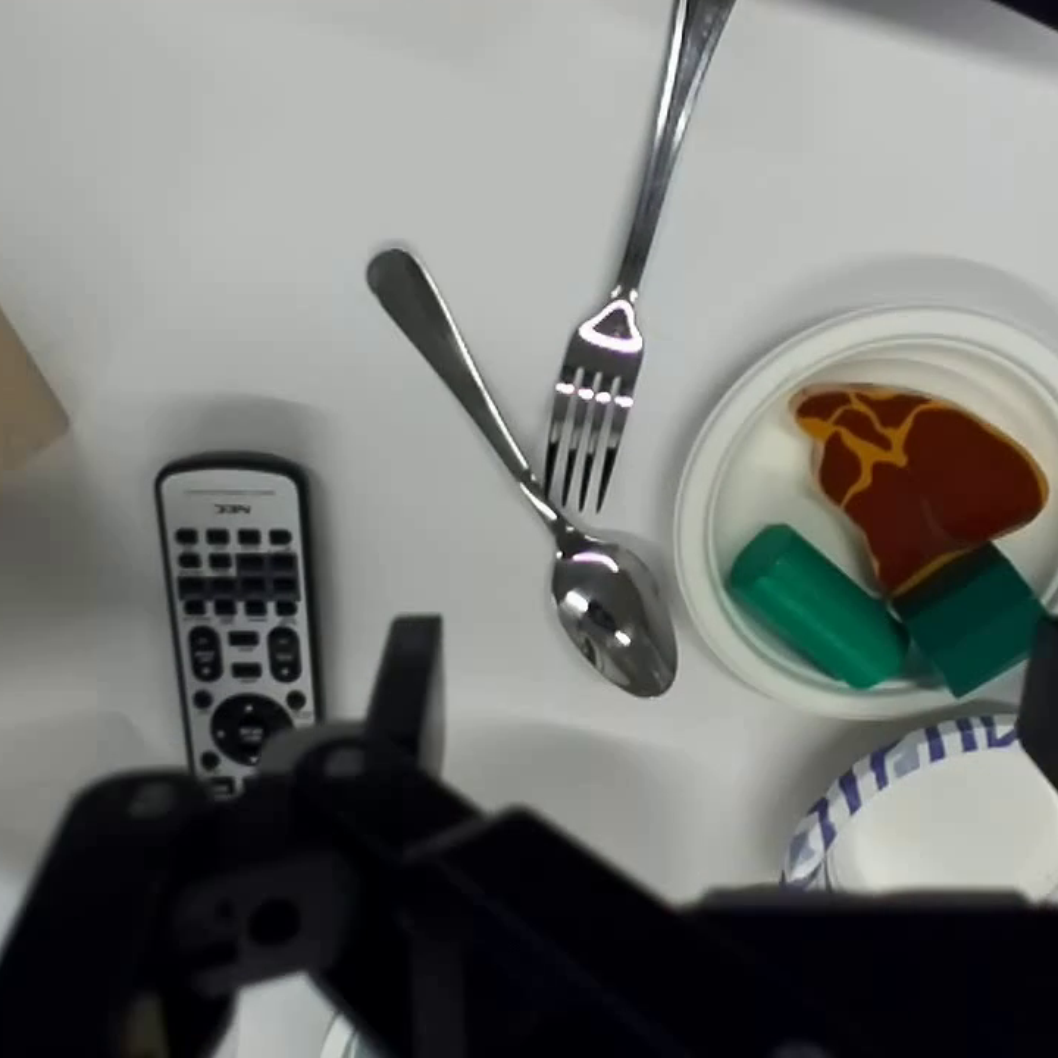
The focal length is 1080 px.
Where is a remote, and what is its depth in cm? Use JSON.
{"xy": [241, 626], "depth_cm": 38.1}
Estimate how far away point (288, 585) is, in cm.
37.5
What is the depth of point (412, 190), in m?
0.343
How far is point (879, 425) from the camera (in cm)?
36.4
